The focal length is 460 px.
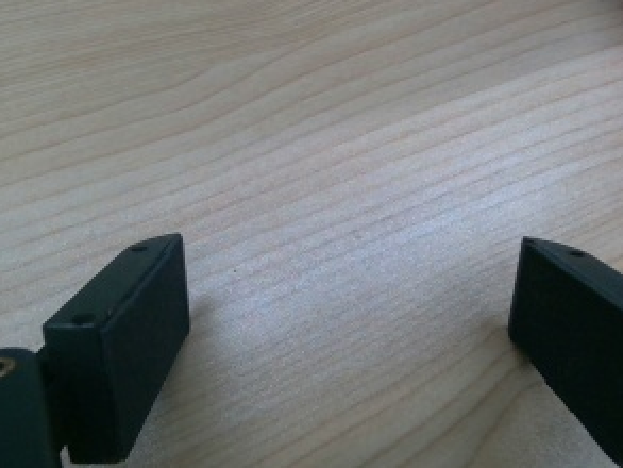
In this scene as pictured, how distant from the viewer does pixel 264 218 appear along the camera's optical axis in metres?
0.120

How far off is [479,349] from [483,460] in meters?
0.023

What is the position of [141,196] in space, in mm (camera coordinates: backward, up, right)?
(-122, 10, -45)

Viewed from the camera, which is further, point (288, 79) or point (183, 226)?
point (288, 79)

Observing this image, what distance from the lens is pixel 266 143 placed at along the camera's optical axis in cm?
13.1

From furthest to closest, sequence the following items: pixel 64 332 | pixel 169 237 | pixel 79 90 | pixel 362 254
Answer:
pixel 79 90, pixel 362 254, pixel 169 237, pixel 64 332

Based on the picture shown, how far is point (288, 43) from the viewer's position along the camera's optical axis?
0.152 metres

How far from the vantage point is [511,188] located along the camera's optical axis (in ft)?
0.412

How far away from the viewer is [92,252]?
0.113 m

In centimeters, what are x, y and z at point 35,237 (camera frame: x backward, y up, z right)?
(-11.5, -0.1, -7.0)

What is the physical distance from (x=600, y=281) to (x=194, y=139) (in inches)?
4.11

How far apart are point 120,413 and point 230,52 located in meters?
0.120

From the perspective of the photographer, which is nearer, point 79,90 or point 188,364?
point 188,364

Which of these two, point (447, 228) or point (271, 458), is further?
point (447, 228)

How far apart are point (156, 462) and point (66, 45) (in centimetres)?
13.2

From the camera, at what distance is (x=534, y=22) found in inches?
6.28

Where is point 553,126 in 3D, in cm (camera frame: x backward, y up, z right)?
(-13.6, 3.2, 7.1)

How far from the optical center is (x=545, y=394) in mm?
100

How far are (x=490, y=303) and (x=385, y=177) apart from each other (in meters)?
0.042

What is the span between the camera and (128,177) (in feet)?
0.409

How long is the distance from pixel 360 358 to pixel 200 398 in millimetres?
36

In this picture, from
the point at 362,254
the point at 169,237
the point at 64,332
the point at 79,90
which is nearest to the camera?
the point at 64,332

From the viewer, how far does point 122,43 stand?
0.151 meters
